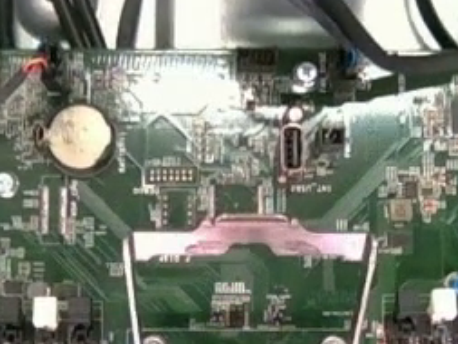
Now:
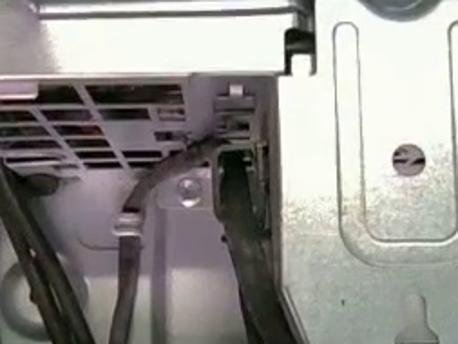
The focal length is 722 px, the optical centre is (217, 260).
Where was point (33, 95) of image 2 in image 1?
out of view
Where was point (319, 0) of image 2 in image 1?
out of view
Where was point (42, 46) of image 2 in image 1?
out of view
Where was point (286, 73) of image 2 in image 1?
out of view
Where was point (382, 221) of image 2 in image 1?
out of view
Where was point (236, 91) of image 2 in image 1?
out of view
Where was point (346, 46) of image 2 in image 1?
out of view
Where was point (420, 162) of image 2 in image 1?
out of view
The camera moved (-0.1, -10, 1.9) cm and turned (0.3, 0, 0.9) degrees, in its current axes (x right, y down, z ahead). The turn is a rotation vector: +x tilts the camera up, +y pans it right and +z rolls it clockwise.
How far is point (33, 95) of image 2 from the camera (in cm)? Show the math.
Match in image 1: out of view, so can't triangulate
Depth by eye ≈ 14.5 cm
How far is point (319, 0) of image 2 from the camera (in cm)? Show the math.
Match in image 1: out of view, so can't triangulate
Depth by eye ≈ 13.8 cm
